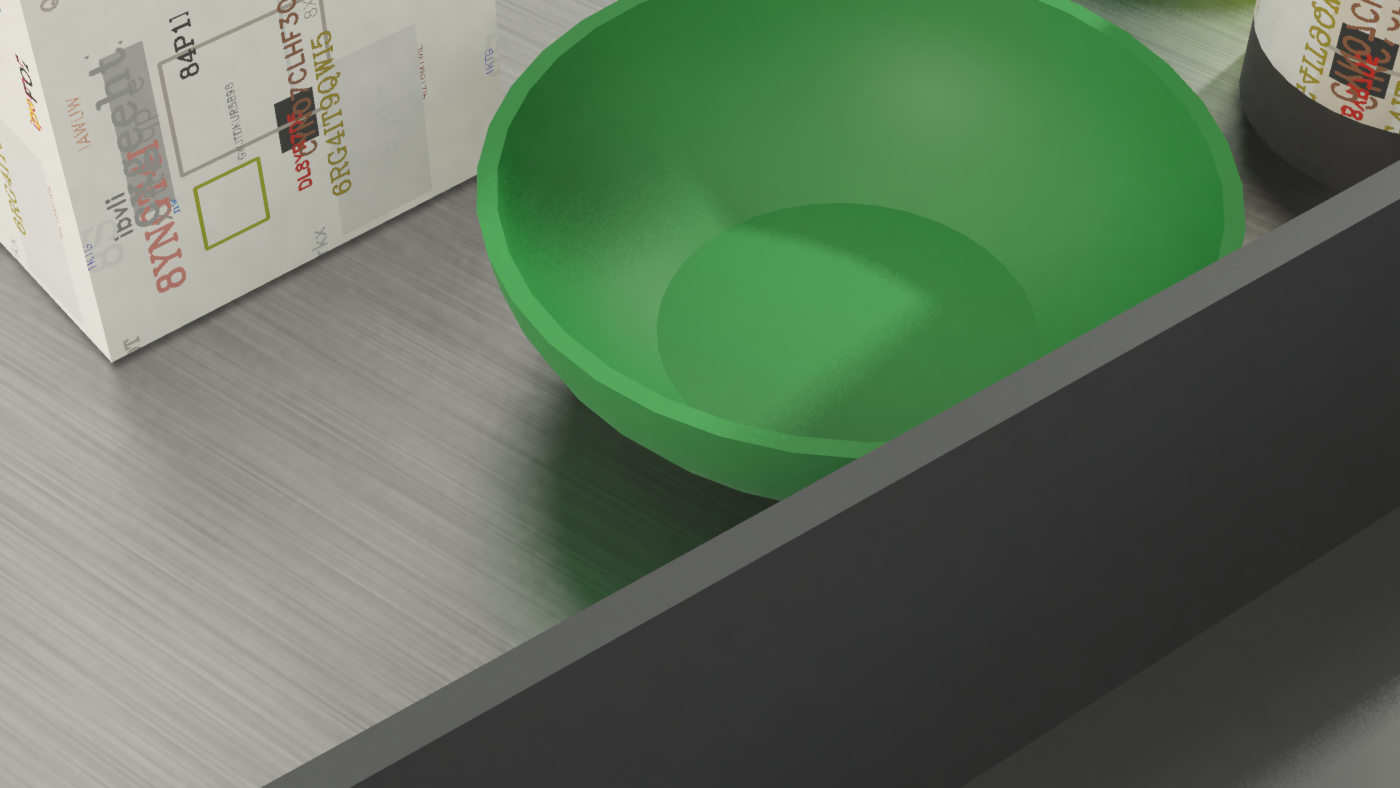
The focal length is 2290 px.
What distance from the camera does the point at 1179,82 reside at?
353mm

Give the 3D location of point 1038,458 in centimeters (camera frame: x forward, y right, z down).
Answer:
(25.9, 3.8, 0.7)

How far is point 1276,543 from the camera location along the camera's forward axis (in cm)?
31.7

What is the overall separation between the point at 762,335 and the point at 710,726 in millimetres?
118

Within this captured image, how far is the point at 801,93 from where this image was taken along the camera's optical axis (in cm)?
38.2

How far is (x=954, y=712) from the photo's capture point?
287 millimetres

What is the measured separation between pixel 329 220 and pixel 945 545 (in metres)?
0.151

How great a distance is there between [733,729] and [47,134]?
0.467ft

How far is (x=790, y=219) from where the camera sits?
0.378 meters

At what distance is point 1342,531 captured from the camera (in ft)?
1.079

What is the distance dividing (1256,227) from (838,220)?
70mm

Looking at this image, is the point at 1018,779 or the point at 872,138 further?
the point at 872,138

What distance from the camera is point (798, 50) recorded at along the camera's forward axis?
38.1cm

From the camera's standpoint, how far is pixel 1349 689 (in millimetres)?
314

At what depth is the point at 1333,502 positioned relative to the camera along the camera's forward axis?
320mm

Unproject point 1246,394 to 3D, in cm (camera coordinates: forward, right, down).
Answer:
(28.2, 6.7, 0.0)

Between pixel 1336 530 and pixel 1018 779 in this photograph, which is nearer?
pixel 1018 779

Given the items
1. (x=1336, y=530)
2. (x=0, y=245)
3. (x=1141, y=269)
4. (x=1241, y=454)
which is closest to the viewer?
(x=1241, y=454)

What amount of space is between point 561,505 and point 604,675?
110 mm

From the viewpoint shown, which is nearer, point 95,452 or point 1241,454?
point 1241,454

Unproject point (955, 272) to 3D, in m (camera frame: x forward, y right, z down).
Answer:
(0.369, 0.041, -0.020)

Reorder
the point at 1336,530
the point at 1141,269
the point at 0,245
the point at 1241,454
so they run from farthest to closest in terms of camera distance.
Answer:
the point at 0,245
the point at 1141,269
the point at 1336,530
the point at 1241,454
